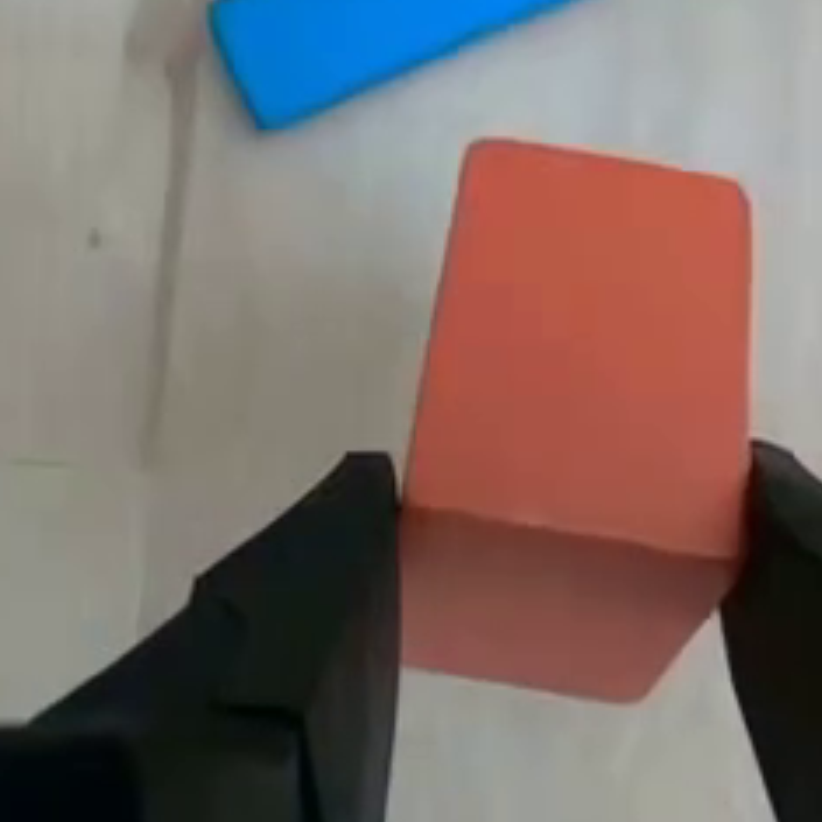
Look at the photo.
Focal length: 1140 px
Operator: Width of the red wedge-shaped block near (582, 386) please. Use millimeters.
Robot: 29 millimeters
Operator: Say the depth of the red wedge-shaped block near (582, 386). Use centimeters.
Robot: 10 centimeters
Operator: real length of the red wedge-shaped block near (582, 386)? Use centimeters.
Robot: 6 centimeters
